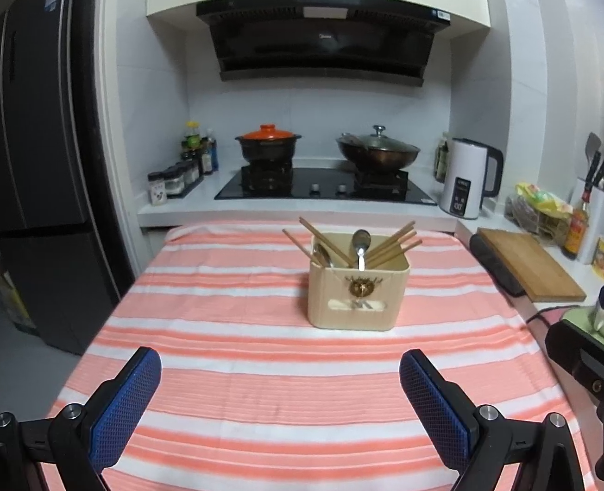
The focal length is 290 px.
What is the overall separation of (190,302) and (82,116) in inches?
25.03

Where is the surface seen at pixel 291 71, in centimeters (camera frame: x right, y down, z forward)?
(-3.0, -75.7, 108.1)

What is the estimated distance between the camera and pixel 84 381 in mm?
315

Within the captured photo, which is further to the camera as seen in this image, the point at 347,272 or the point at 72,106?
the point at 72,106

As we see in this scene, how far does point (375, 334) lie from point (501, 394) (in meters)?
0.243

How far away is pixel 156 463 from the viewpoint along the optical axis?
0.231m

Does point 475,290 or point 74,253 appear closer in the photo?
point 475,290

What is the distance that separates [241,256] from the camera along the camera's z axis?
26.14 inches

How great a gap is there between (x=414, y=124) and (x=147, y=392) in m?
1.371

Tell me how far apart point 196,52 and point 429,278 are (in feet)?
4.208

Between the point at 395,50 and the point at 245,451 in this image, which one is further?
the point at 395,50

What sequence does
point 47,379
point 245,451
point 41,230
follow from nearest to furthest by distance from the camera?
point 245,451 < point 41,230 < point 47,379

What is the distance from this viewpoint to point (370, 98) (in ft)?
3.698

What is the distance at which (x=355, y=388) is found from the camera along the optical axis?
0.355m

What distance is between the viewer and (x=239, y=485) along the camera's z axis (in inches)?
8.88

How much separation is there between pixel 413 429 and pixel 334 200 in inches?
26.73

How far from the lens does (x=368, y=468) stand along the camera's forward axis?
0.814ft

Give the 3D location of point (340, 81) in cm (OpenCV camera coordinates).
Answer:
(17.8, -71.8, 109.9)

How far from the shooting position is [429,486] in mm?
216

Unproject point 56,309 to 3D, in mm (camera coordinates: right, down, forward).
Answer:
(-1153, 276, 954)

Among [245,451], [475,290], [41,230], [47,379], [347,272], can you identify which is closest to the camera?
[245,451]

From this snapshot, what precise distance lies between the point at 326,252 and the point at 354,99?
92.4 centimetres

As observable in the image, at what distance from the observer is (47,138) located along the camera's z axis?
1.975 feet
